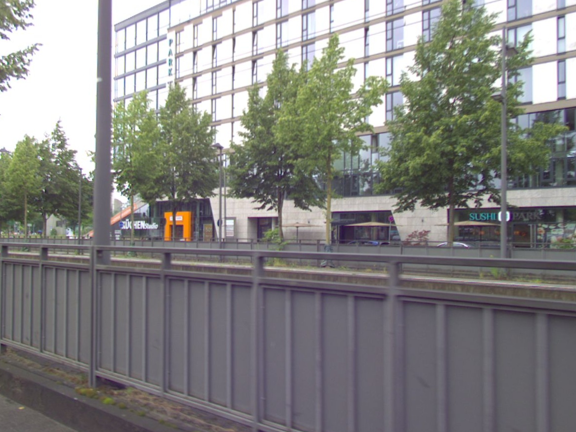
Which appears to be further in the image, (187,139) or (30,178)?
(187,139)

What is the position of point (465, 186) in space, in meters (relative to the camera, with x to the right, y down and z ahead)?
(8.94, -1.46, 26.64)

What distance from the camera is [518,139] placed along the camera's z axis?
885 inches

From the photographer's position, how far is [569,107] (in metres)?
34.8

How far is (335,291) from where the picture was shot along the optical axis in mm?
12173

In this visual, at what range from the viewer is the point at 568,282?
12466 mm

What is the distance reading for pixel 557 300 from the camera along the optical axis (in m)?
10.1

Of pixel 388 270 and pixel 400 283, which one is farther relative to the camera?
pixel 388 270

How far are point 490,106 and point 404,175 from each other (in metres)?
4.89

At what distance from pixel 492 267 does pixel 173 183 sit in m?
25.3

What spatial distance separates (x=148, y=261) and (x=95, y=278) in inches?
170

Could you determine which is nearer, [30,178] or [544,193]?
[30,178]

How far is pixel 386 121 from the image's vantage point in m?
27.1

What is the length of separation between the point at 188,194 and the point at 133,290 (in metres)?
24.1

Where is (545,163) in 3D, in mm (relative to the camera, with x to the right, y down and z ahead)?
(12339, -2462, 25765)

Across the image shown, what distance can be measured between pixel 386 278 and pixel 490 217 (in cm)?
2781

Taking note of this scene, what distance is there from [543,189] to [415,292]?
27750 millimetres

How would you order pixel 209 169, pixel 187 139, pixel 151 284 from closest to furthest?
pixel 151 284
pixel 187 139
pixel 209 169

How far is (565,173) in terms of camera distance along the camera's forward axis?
3485 centimetres

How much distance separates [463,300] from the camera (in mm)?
10828

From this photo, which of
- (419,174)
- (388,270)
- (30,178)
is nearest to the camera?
(388,270)

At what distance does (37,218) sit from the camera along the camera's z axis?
182 feet

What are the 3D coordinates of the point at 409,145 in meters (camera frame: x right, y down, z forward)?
(5.61, -3.22, 24.06)
